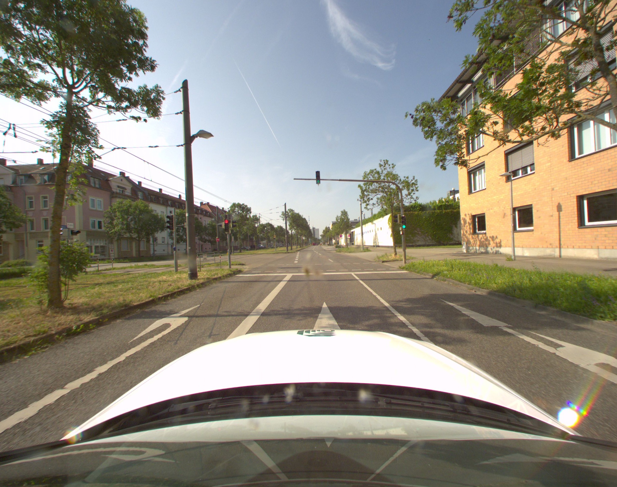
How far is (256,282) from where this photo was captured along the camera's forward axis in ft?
31.0

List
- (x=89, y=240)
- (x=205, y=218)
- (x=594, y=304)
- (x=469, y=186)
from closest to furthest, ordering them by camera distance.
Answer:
(x=594, y=304)
(x=469, y=186)
(x=89, y=240)
(x=205, y=218)

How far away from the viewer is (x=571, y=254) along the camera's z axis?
11.5 m

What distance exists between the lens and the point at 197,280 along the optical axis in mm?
8473

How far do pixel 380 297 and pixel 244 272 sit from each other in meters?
8.59

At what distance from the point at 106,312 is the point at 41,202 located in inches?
1986

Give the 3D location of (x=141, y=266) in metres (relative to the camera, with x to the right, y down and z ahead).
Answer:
(-13.85, 1.98, 18.68)

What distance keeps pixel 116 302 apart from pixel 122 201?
134 feet

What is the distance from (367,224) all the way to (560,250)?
46.0 meters

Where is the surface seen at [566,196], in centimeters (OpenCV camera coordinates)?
(1276, -229, 1162)

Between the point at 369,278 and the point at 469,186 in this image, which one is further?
the point at 469,186

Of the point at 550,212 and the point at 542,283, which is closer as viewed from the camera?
the point at 542,283

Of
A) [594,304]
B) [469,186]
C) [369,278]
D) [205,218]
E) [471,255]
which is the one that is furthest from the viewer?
[205,218]

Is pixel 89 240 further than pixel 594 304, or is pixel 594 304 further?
pixel 89 240

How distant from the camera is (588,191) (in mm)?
10633

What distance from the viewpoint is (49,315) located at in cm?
407

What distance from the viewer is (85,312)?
495 cm

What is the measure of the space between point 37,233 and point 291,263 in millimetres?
45578

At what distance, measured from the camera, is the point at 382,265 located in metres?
15.4

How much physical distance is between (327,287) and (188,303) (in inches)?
170

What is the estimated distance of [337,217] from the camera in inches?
1958

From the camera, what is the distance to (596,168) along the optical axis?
10.3 meters

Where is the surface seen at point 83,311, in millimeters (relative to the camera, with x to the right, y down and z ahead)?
(-4942, 1478, 4983)
